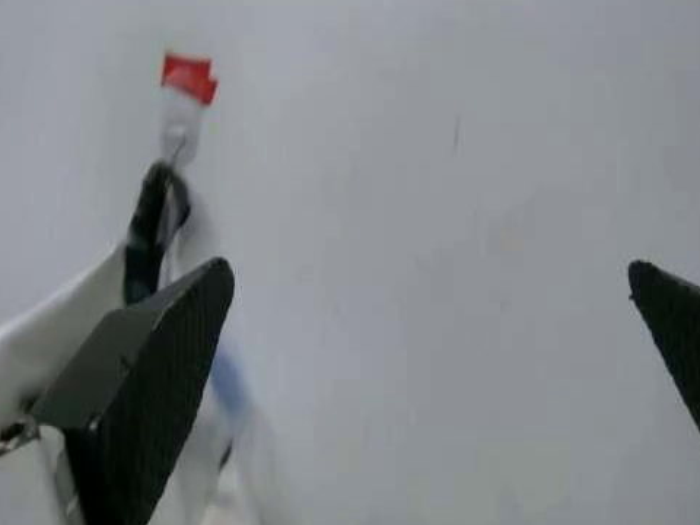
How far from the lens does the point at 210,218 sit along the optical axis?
1.479 ft

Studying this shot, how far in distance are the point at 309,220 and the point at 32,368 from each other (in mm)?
260

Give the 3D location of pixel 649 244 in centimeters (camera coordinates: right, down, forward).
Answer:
(24.1, -1.1, 36.3)

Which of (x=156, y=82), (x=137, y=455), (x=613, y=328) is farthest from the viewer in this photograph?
(x=156, y=82)

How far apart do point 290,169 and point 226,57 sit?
0.11m

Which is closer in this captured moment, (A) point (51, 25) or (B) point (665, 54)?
(B) point (665, 54)

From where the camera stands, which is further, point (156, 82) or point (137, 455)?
point (156, 82)

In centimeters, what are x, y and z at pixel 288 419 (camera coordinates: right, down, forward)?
(-5.5, 10.5, 42.2)

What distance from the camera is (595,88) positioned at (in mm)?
379

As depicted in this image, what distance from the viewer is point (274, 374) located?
1.402ft

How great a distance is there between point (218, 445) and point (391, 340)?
0.523 ft

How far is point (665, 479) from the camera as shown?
0.35m

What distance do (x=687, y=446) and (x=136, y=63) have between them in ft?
1.81

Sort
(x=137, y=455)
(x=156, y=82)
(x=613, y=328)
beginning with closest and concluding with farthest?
(x=137, y=455) < (x=613, y=328) < (x=156, y=82)

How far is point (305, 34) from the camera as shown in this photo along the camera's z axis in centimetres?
43.9

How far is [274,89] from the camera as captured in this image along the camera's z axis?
1.452 feet

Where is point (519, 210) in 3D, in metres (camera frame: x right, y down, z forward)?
(0.142, -0.032, 0.388)

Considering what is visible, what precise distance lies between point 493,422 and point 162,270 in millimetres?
306

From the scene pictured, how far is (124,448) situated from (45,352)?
423 mm

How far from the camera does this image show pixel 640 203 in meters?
0.37

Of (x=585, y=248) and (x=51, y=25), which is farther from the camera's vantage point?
(x=51, y=25)

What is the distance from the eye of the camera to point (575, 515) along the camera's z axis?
0.36 meters

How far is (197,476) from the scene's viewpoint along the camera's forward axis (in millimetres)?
392
